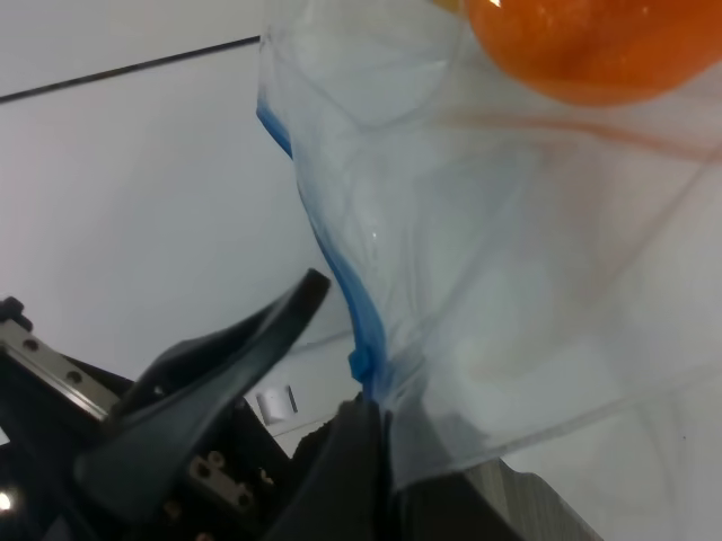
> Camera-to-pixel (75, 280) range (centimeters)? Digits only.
75.0
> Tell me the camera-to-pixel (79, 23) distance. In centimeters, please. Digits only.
68.2
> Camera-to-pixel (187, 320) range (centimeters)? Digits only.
79.3
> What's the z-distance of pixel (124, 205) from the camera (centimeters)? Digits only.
73.8
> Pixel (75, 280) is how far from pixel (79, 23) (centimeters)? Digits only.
26.7
